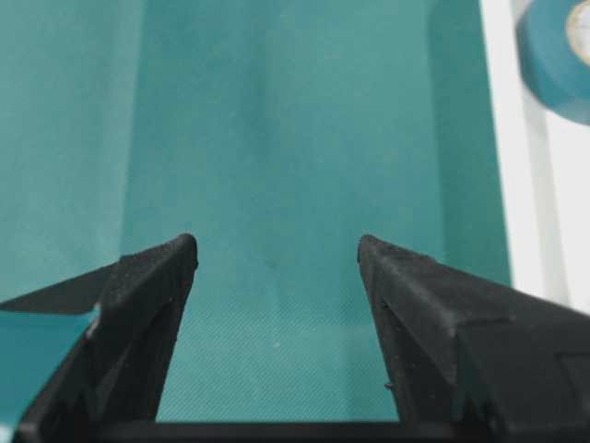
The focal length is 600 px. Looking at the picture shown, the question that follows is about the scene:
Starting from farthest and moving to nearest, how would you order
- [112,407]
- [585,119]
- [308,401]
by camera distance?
[585,119], [308,401], [112,407]

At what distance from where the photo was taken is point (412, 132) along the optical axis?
27.2 cm

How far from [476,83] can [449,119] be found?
2.3cm

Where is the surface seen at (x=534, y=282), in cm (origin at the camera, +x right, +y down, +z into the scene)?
(8.7, 1.9, 21.5)

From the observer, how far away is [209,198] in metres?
0.258

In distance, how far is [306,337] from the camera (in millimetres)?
247

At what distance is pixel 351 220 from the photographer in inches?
10.25

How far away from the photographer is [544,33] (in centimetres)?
26.2

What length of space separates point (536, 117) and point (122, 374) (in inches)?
8.92

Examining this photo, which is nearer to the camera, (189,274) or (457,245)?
(189,274)

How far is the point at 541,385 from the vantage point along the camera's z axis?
7.9cm

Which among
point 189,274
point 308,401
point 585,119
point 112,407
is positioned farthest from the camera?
point 585,119

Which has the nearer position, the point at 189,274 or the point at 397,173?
the point at 189,274

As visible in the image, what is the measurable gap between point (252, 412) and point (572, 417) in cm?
17.4

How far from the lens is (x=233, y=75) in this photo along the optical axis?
27.2cm

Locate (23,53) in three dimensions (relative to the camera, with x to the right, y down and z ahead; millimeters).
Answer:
(-119, -79, 266)

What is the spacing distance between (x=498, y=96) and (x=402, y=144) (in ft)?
0.166

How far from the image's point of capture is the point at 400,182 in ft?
0.873

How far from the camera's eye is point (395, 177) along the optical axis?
0.266 m

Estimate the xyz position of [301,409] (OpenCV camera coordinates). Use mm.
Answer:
(4, 71, 240)

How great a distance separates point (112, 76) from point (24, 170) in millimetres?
56

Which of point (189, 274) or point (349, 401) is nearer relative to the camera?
point (189, 274)
